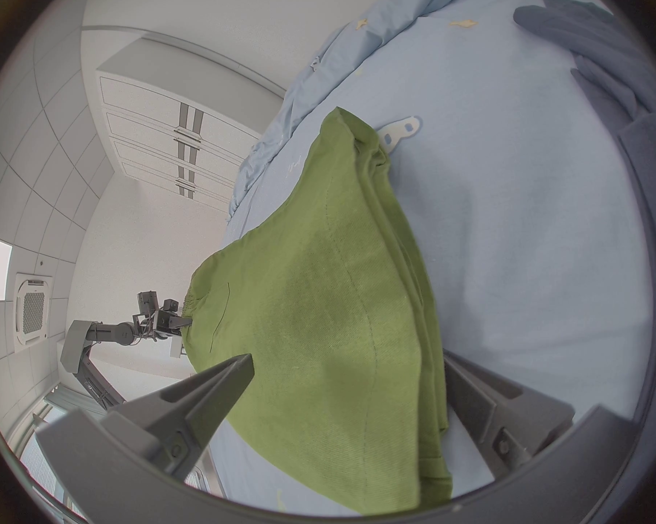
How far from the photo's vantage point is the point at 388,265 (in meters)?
0.072

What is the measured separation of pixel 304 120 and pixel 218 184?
175.1 centimetres

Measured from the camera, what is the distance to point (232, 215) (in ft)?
3.779

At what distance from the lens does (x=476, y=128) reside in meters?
0.075

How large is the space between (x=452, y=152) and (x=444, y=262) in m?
0.065

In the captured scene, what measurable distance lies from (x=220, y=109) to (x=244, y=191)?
723mm

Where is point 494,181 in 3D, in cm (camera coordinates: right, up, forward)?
(7.6, 3.7, 6.4)

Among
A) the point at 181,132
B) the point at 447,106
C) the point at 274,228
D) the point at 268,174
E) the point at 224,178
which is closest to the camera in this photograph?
the point at 447,106

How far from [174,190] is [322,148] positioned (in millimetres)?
2741

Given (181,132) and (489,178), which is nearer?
(489,178)

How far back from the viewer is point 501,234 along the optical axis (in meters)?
0.059

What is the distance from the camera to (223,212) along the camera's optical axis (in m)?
2.560

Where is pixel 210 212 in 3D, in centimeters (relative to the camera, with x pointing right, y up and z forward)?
(-175.2, 74.1, 251.1)

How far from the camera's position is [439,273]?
7.7 centimetres

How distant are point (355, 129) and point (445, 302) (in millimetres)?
121

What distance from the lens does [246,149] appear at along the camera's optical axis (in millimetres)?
1257

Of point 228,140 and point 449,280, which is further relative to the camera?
point 228,140

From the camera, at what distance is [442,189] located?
87 millimetres

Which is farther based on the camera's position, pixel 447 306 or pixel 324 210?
pixel 324 210

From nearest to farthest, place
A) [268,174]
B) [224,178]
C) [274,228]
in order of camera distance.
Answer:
[274,228] < [268,174] < [224,178]

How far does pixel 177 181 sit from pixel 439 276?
256.5cm

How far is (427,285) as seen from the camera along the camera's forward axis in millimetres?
76

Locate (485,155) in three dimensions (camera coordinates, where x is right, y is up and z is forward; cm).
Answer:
(7.9, 5.4, 7.0)
